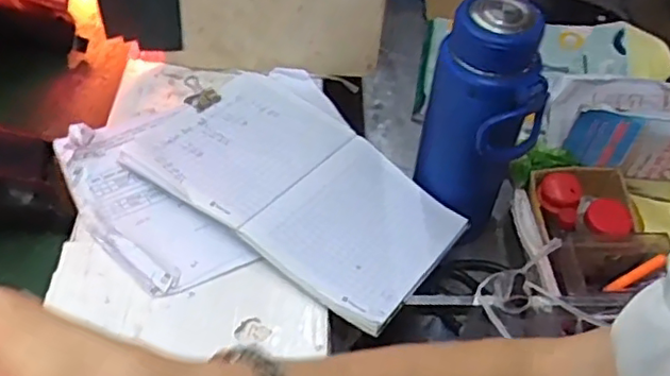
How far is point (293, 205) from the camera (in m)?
0.656
